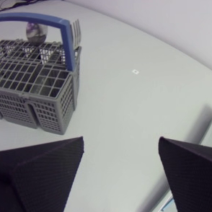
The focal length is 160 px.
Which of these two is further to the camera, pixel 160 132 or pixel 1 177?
pixel 160 132

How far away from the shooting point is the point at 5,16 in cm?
19.5

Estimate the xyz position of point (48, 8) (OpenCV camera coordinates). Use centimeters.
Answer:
(-32.7, -52.2, 74.0)

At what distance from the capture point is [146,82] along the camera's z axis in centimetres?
45.1

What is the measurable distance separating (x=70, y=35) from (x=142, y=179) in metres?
0.283

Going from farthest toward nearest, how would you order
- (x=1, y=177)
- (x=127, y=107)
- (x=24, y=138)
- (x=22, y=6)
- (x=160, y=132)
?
1. (x=22, y=6)
2. (x=127, y=107)
3. (x=160, y=132)
4. (x=24, y=138)
5. (x=1, y=177)

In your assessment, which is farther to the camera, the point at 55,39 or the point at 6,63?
the point at 55,39

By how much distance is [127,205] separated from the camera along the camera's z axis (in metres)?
0.256

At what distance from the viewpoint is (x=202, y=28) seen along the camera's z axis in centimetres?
48.7

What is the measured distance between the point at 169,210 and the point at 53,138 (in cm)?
27.1

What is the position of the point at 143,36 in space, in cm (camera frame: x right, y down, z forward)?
(15.2, -28.7, 62.0)

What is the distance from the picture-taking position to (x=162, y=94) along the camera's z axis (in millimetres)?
431

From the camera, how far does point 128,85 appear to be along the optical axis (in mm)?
436

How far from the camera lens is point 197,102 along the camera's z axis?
42.5cm

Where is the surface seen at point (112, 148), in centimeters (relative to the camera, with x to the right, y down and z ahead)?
(1.3, 8.7, 32.4)

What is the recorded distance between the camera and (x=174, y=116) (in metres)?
0.388

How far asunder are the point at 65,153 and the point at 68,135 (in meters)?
0.256

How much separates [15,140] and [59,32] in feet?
1.476

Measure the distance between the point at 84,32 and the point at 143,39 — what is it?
0.233 meters

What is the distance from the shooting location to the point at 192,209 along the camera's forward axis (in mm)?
62

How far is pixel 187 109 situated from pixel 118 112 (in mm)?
193

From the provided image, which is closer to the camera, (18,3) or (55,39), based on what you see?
(55,39)

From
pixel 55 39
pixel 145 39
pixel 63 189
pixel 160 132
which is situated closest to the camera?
pixel 63 189
